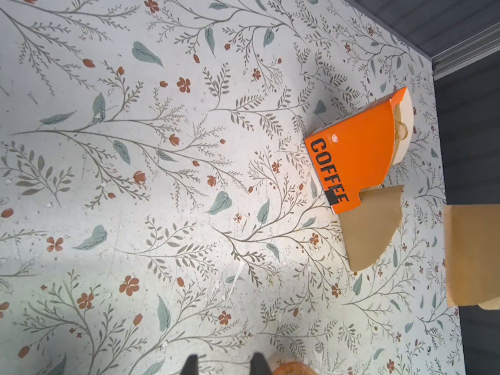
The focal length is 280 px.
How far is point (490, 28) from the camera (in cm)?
58.4
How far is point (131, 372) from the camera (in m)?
0.239
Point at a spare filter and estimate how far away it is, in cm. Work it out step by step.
Location: (371, 230)
Endpoints: (368, 190), (382, 253)
Apparent size = sqrt((382 - 368)^2 + (253 - 190)^2) = 65 px
Actual size: about 7.6 cm
Distance = focal length * actual size / apparent size = 280 * 7.6 / 65 = 32.7 cm
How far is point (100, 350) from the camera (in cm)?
22.9
